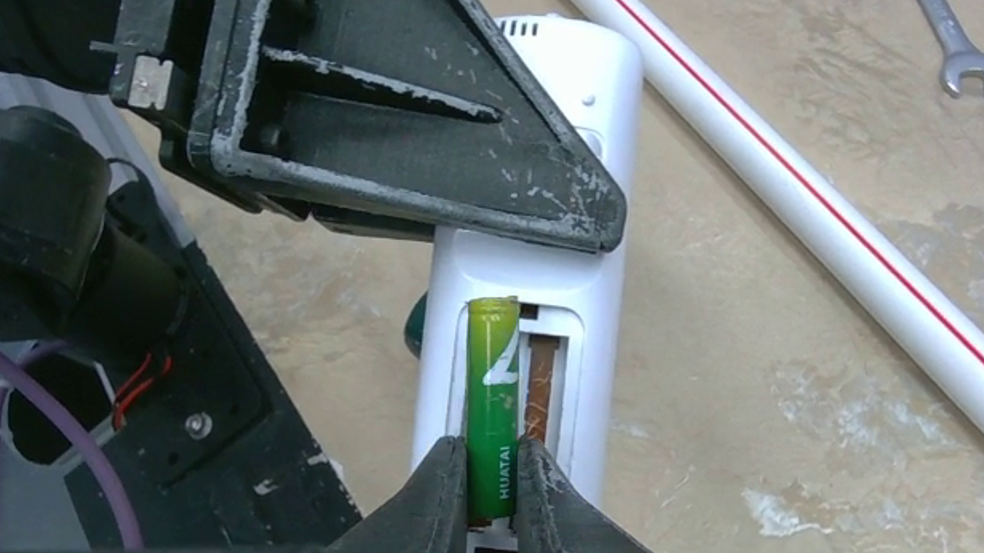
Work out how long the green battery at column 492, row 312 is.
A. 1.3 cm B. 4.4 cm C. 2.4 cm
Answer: B. 4.4 cm
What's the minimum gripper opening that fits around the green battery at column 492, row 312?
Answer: 1.0 cm
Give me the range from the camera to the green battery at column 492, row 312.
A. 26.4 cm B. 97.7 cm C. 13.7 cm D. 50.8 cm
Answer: C. 13.7 cm
